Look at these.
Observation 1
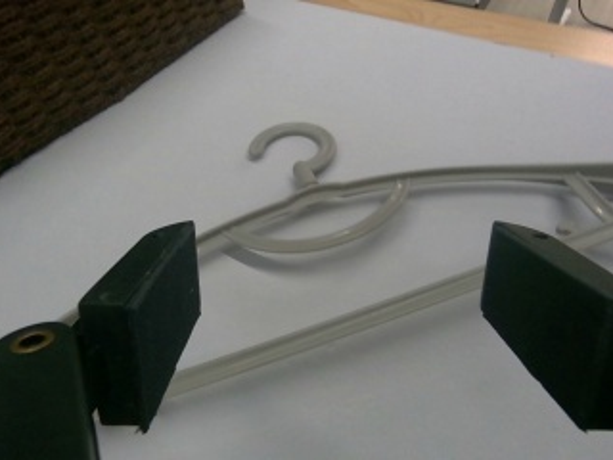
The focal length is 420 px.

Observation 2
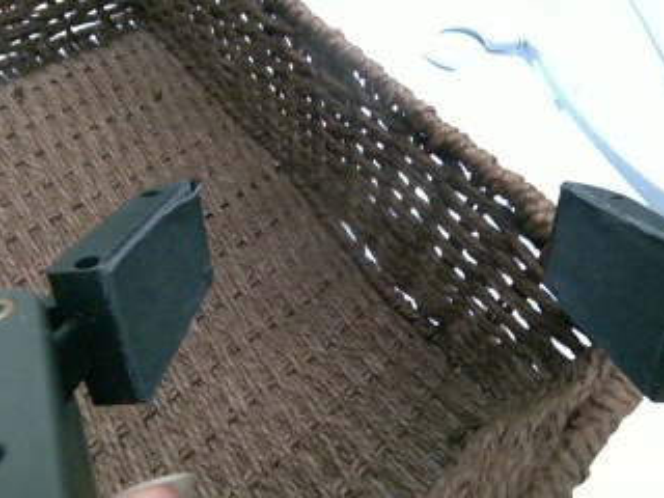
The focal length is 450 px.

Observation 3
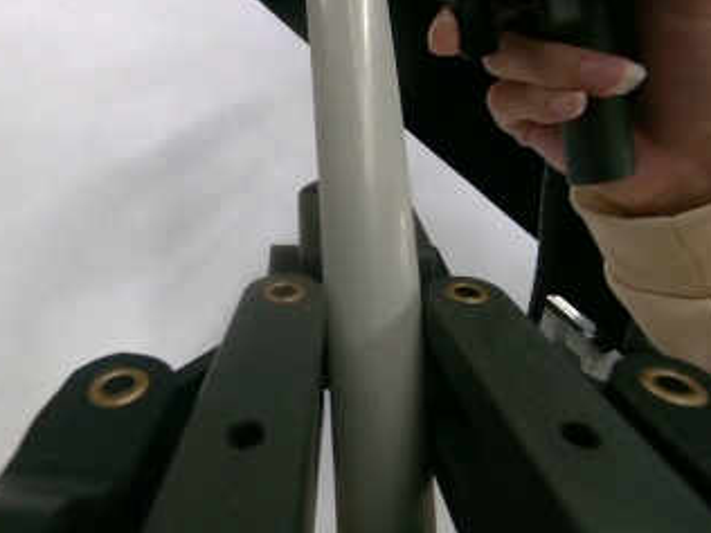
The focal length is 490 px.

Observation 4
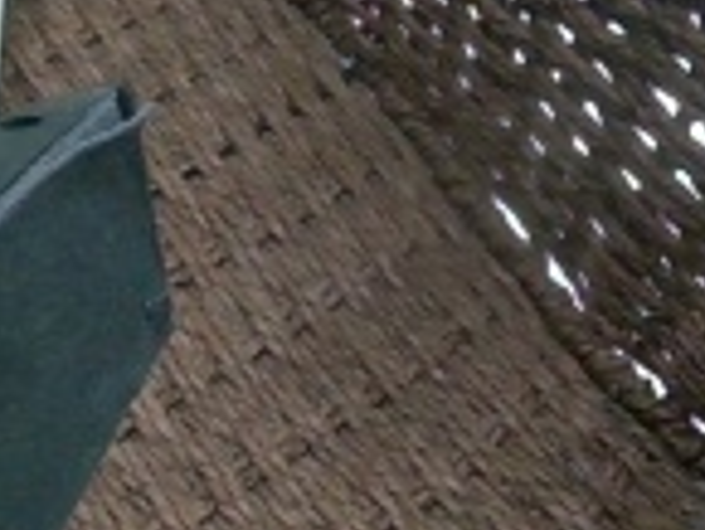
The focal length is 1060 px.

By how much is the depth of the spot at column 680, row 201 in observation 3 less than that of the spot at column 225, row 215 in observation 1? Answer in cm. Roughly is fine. 6
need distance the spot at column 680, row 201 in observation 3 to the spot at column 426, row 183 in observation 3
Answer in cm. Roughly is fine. 25
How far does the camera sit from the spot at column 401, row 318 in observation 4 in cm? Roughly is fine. 25
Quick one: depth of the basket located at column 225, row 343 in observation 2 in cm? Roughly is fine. 22
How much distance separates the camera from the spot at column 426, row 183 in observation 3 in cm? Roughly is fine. 45
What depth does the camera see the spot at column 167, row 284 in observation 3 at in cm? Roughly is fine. 25
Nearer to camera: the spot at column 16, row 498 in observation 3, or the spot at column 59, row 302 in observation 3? spot at column 16, row 498 in observation 3
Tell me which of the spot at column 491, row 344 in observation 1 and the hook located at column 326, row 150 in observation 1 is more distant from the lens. hook located at column 326, row 150 in observation 1
